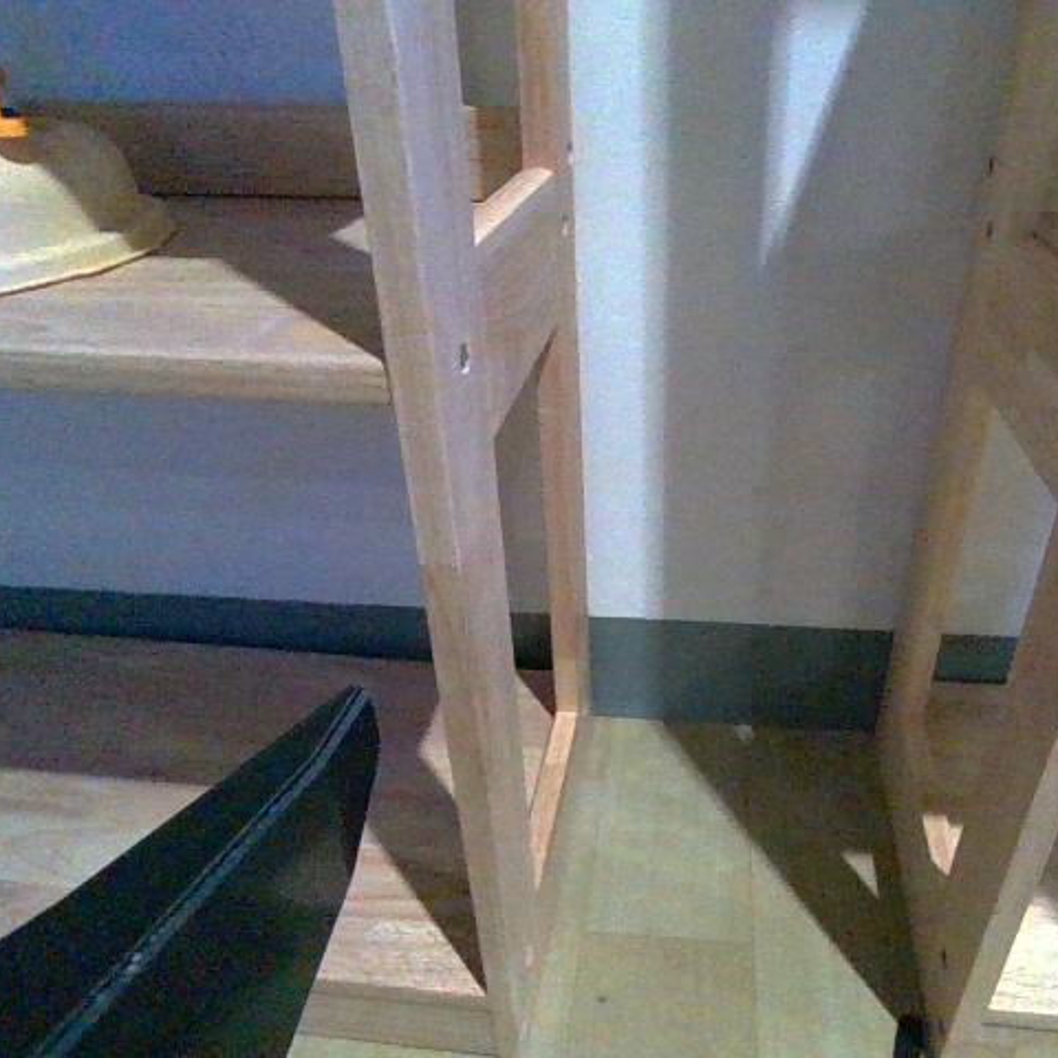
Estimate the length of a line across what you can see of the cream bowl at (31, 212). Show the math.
Physical span ≈ 6.5 cm
Edges: (27, 136), (62, 280)
Span in the image = √((62 − 27)² + (280 − 136)²) = 148 px
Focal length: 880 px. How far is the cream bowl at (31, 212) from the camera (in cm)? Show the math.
Depth = focal length × physical span ÷ span in the image = 880 × 6.5 ÷ 148 = 38.6 cm
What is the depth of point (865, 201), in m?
0.540
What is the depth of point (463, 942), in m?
0.543
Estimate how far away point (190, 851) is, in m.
0.071
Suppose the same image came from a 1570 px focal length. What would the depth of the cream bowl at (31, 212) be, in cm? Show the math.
Depth = focal length × physical span ÷ span in the image = 1570 × 6.5 ÷ 148 = 69.0 cm
